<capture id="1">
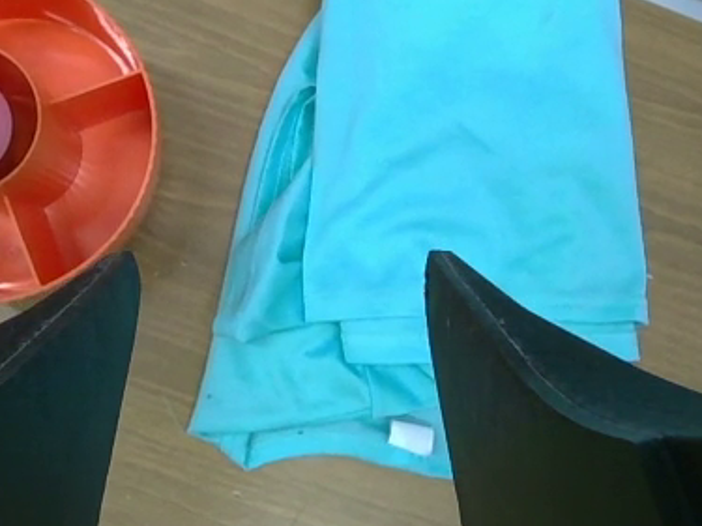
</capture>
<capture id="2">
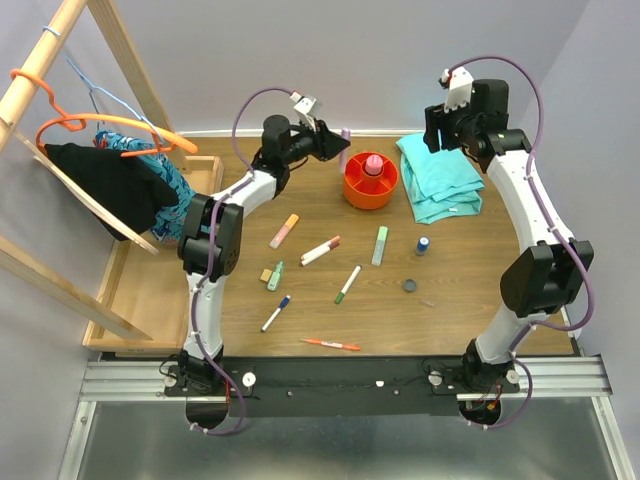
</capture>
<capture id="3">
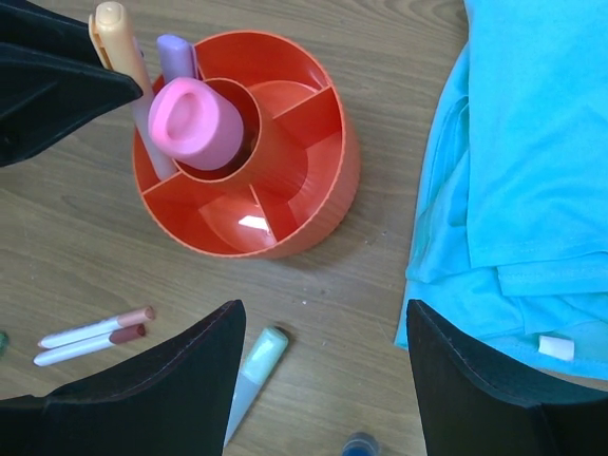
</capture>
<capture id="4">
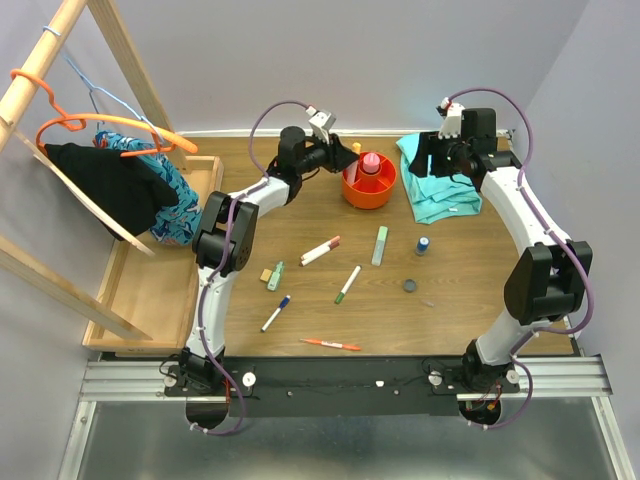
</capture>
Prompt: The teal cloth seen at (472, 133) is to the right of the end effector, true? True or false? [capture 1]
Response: True.

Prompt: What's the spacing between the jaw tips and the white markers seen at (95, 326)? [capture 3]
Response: 32.7 centimetres.

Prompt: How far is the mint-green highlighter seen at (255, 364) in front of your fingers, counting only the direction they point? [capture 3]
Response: 7.0 centimetres.

